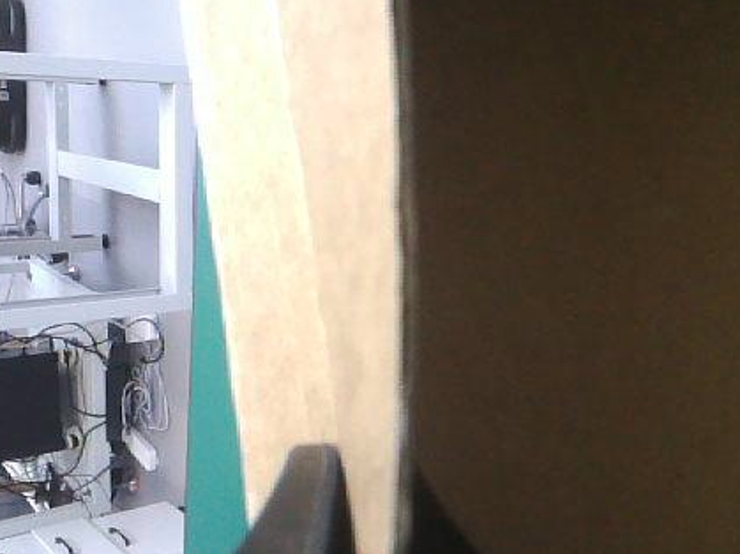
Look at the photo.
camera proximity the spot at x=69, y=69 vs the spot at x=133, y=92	the spot at x=69, y=69
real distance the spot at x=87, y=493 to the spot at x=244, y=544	2.7 meters
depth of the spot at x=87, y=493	2.6 meters
